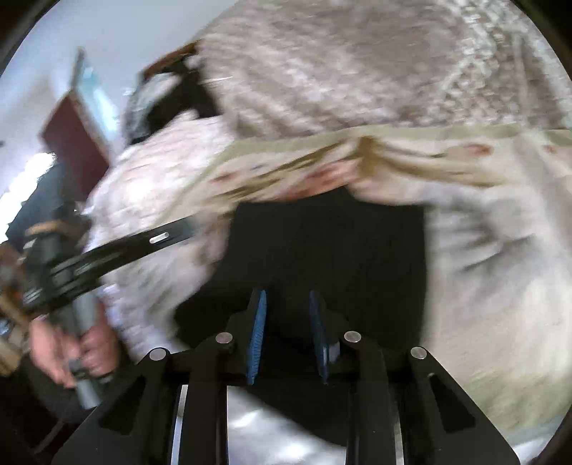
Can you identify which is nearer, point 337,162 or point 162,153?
point 337,162

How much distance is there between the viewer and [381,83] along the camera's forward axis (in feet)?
1.104

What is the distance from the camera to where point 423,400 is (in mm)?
42

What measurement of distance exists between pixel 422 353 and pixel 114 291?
18.05 inches

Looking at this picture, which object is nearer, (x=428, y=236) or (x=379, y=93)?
(x=428, y=236)

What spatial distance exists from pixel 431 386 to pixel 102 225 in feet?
1.995

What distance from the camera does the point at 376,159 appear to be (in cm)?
29.8

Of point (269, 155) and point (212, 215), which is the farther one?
point (269, 155)

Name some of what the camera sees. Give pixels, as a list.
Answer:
- pants [333, 243]

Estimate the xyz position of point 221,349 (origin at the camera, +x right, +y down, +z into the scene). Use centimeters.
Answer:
(-2.3, 3.9, 7.0)

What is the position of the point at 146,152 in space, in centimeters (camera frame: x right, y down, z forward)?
(-34.2, -21.5, 43.5)

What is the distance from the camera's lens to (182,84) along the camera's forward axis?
1.629 ft

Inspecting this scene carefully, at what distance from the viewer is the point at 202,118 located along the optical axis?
532mm

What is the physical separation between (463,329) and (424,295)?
42 mm

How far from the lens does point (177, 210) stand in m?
0.413

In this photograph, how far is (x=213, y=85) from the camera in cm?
49.7

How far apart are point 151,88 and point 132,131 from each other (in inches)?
6.68

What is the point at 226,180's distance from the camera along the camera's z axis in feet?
1.432
